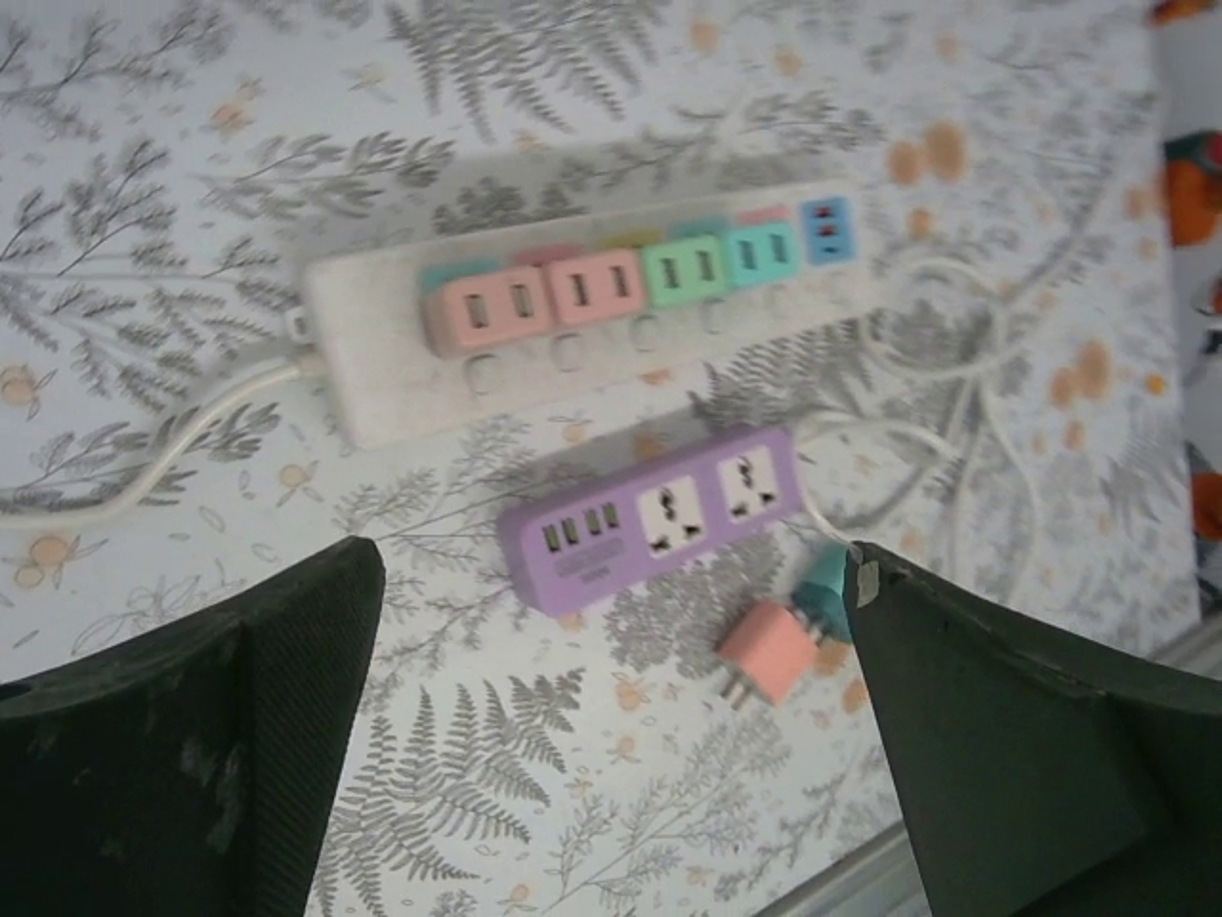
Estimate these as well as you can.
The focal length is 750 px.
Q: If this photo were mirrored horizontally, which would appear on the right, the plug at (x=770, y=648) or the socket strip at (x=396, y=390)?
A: The socket strip.
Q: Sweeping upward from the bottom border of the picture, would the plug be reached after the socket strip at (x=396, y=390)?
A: No.
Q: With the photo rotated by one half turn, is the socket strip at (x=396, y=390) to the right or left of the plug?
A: Right.
